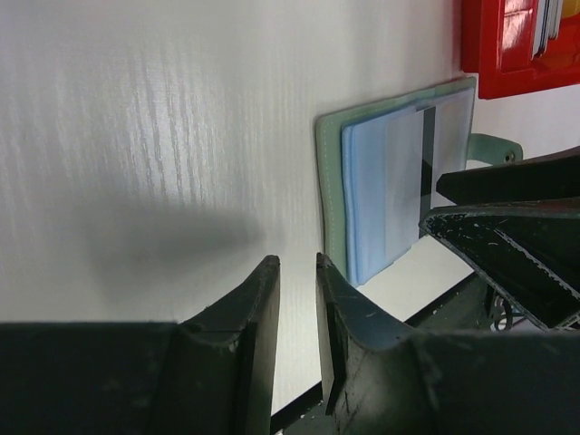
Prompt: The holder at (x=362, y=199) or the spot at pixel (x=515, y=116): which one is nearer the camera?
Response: The holder at (x=362, y=199)

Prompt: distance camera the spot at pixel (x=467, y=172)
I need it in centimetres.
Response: 22.2 centimetres

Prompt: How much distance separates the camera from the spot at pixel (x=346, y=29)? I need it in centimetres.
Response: 15.9 centimetres

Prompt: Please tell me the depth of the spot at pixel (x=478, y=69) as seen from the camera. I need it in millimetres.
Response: 227 millimetres

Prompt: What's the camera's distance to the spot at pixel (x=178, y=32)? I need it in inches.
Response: 4.4 inches

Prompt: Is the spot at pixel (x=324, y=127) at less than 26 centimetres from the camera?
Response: Yes

